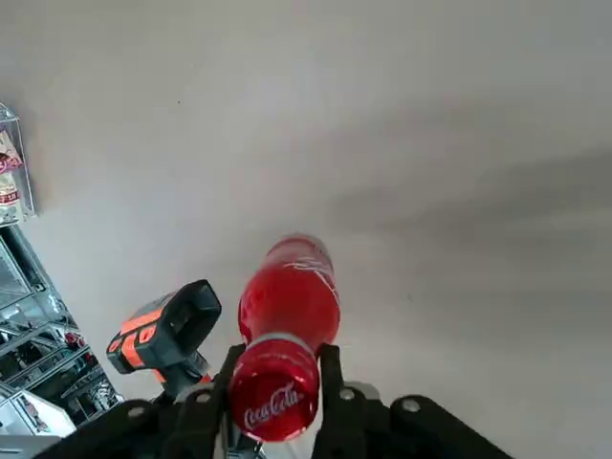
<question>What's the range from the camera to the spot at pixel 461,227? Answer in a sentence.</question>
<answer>The spot at pixel 461,227 lies at roughly 43.0 cm from the camera.</answer>
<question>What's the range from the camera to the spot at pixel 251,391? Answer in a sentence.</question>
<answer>The spot at pixel 251,391 lies at roughly 10.8 cm from the camera.</answer>
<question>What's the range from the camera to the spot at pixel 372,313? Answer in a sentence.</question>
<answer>The spot at pixel 372,313 lies at roughly 54.6 cm from the camera.</answer>
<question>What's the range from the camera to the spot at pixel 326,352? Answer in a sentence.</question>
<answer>The spot at pixel 326,352 lies at roughly 13.8 cm from the camera.</answer>
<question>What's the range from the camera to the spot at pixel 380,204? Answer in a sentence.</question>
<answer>The spot at pixel 380,204 lies at roughly 46.8 cm from the camera.</answer>
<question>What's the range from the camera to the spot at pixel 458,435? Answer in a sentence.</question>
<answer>The spot at pixel 458,435 lies at roughly 8.9 cm from the camera.</answer>
